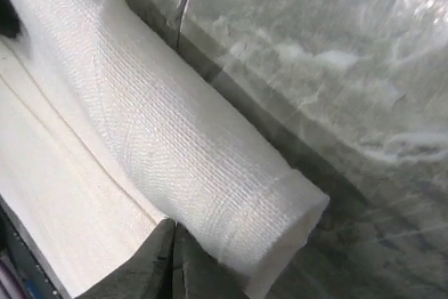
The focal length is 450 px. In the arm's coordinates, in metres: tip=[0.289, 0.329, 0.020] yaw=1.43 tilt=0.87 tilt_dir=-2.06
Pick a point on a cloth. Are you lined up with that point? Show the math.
Cloth: pixel (146, 146)
Going straight down, the gripper lands at: (190, 222)
Error right in the image ~ 0.005 m, ignoring height (the point only appears left of the landing spot because of the viewpoint)
Error up in the image ~ 0.039 m
Image right, in the arm's axes = (cos(yaw), sin(yaw)) = (cos(1.43), sin(1.43)) = (0.140, 0.990)
Image up, in the arm's axes = (-sin(yaw), cos(yaw)) = (-0.990, 0.140)
Move = error right * image right + error up * image up = 0.005 * (0.140, 0.990) + 0.039 * (-0.990, 0.140) = (-0.038, 0.010) m
New position = tip + move = (0.289, 0.329) + (-0.038, 0.010) = (0.251, 0.339) m
Length of the move = sqrt((-0.038)**2 + 0.010**2) = 0.039 m
Lined up (within 0.02 m)? 0.039 >= 0.02, so no
